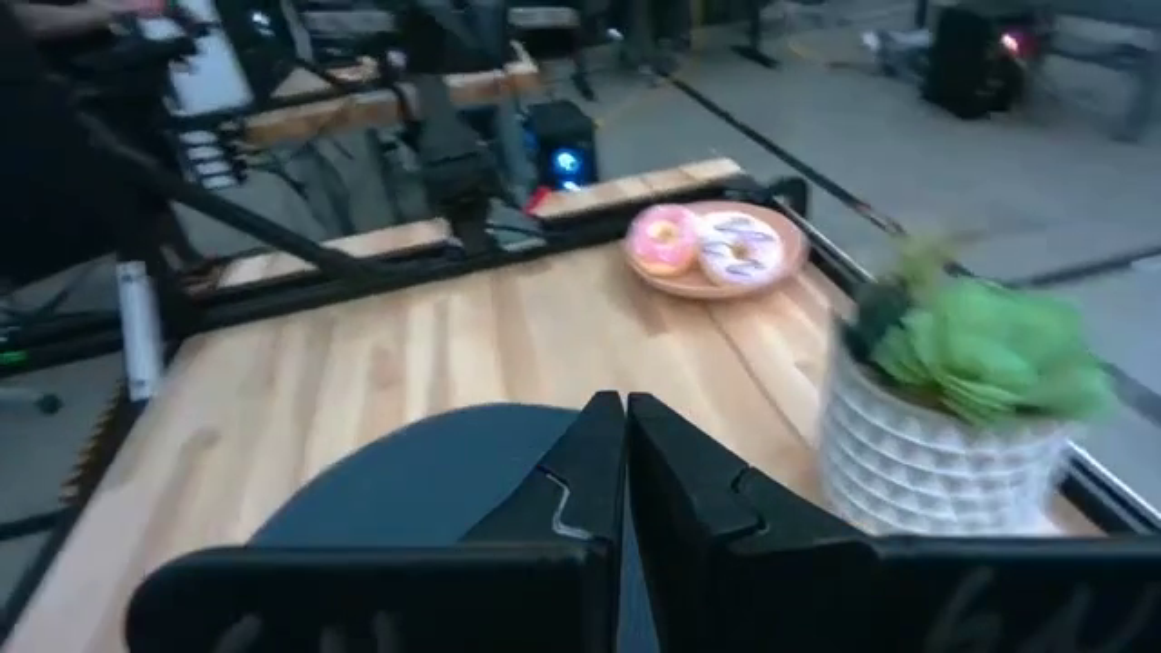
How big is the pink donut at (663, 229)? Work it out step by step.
True span ≈ 7.7 cm
Opposite edges: (628, 240), (697, 240)
Span in the image = 697 - 628 = 69 px
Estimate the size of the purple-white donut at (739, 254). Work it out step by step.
True span ≈ 8.2 cm
Opposite edges: (701, 249), (780, 249)
Span in the image = 780 - 701 = 79 px
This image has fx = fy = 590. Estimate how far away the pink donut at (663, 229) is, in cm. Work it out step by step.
Distance from the camera = focal length × true span / span in the image = 590 × 7.7 / 69 = 65.8 cm
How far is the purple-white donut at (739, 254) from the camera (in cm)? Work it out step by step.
Distance from the camera = focal length × true span / span in the image = 590 × 8.2 / 79 = 61.2 cm
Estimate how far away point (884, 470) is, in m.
0.335
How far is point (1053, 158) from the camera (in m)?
2.602
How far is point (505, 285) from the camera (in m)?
0.706
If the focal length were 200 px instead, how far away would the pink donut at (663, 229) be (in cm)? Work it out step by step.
Distance from the camera = focal length × true span / span in the image = 200 × 7.7 / 69 = 22.3 cm
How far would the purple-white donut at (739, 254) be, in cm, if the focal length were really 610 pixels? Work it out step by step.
Distance from the camera = focal length × true span / span in the image = 610 × 8.2 / 79 = 63.3 cm
